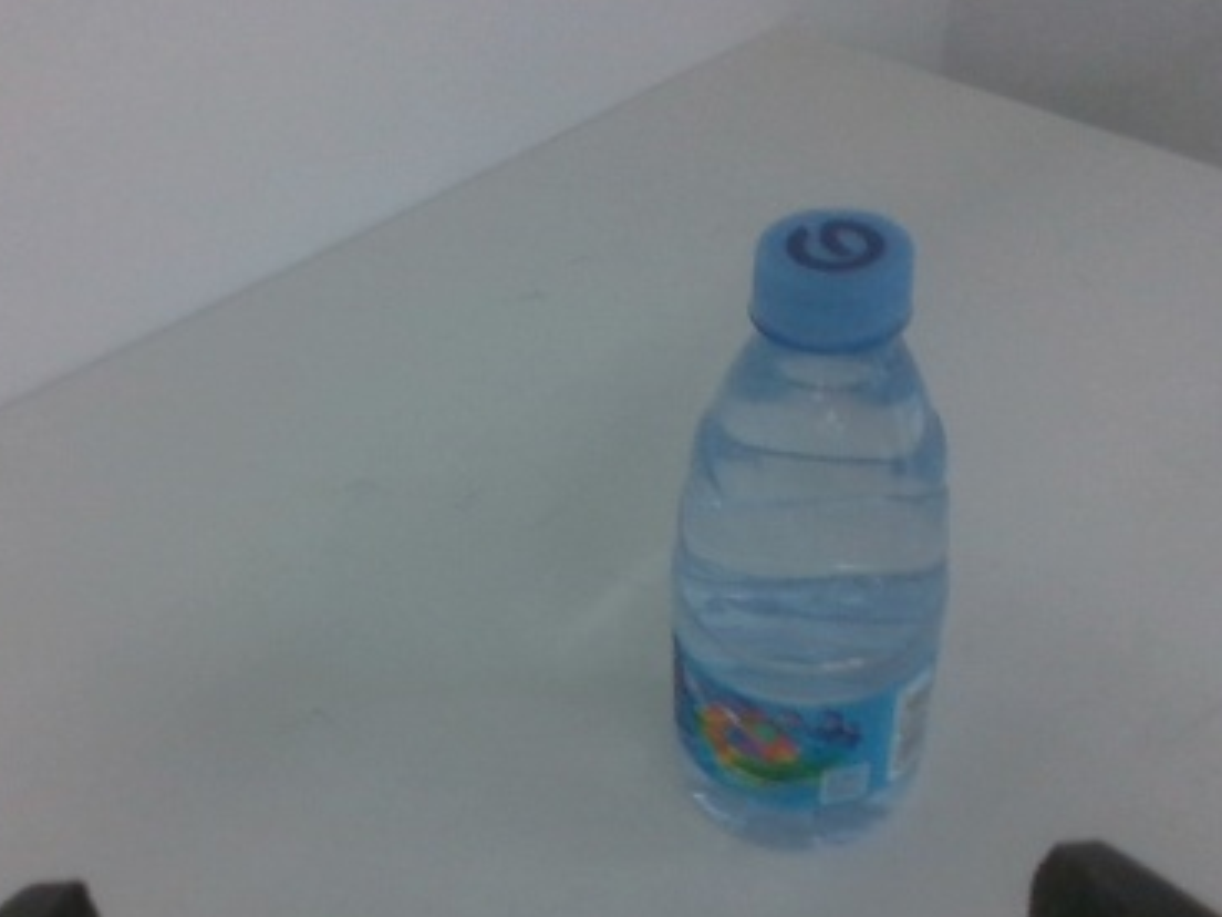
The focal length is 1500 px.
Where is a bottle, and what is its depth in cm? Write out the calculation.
Pixel: (775, 755)
Edges: (679, 528), (944, 528)
Apparent size = 944 - 679 = 265 px
Physical size ~ 6.1 cm
Distance from the camera = focal length * physical size / apparent size = 1500 * 6.1 / 265 = 34.5 cm
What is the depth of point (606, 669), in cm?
46.5
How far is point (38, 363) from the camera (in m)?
0.574
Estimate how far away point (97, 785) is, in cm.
44.4
